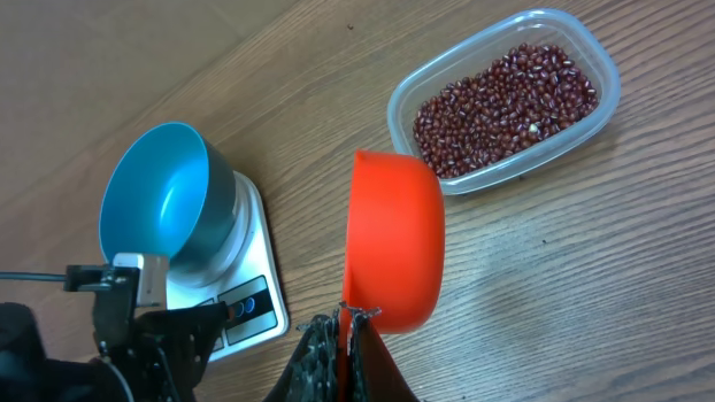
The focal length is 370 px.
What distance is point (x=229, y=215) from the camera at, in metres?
0.382 metres
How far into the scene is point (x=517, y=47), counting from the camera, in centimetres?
30.8 centimetres
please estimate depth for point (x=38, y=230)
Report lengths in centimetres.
66.1 centimetres
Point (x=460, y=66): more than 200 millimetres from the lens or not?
yep
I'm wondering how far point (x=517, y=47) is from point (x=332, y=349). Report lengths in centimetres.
31.4 centimetres
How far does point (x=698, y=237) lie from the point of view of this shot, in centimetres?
26.2 centimetres
